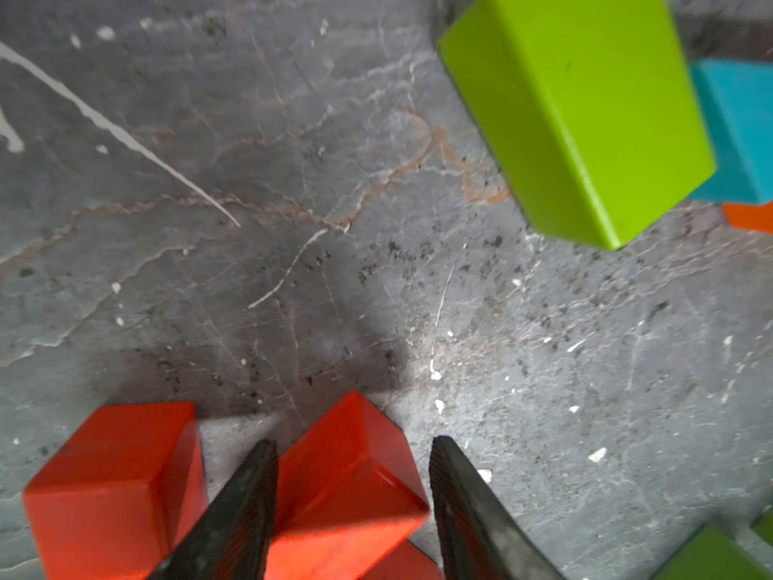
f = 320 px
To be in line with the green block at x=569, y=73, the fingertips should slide 1.7 inches to the right.
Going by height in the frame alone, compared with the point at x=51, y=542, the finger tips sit higher.
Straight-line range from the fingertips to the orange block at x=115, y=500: 2.4 inches.
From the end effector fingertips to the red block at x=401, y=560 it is 2.5 inches.
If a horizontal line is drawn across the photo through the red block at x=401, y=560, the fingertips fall above it.
